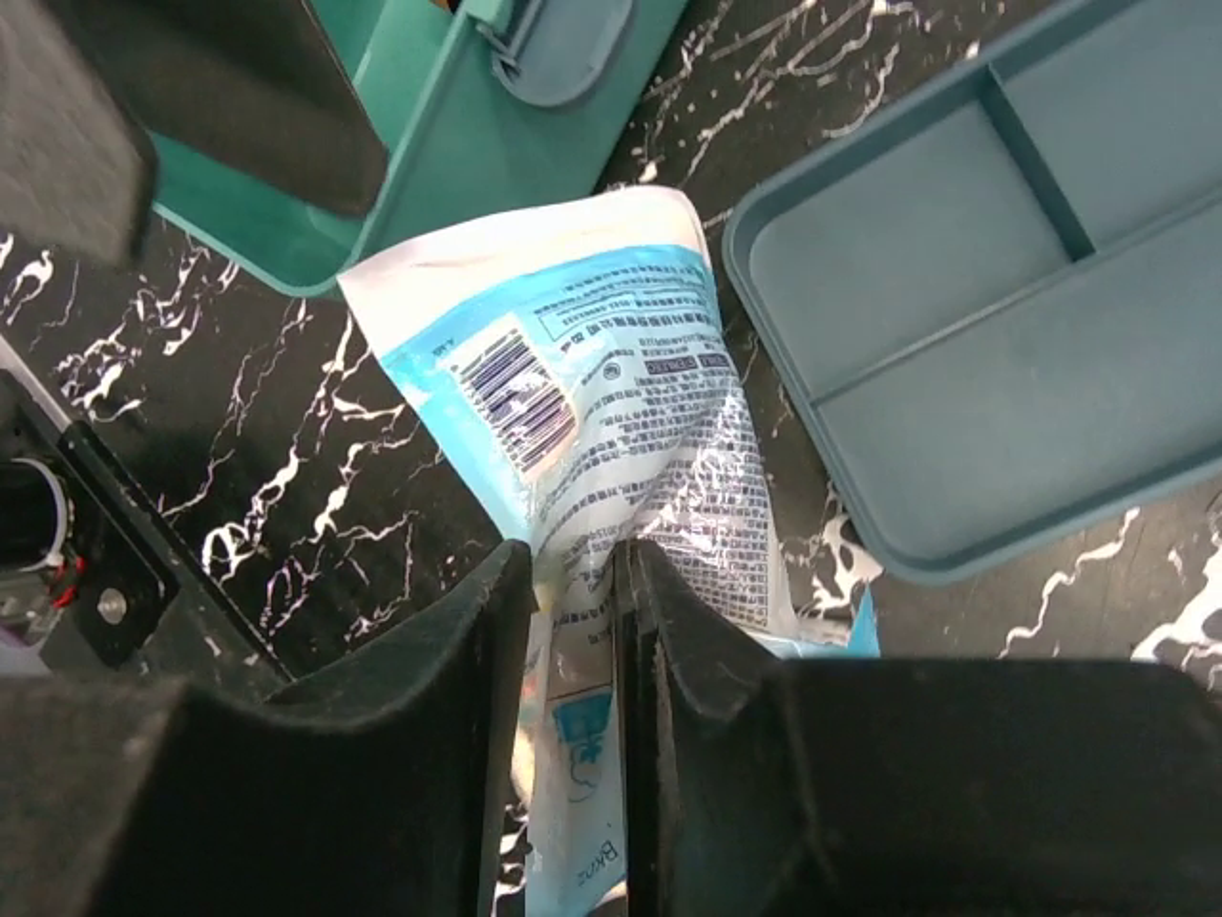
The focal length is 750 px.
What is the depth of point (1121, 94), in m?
0.256
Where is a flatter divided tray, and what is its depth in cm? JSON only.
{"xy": [993, 325], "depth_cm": 27.1}
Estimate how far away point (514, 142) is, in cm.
25.1
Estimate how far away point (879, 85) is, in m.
0.285
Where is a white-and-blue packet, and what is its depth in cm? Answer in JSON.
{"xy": [571, 363], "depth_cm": 15.3}
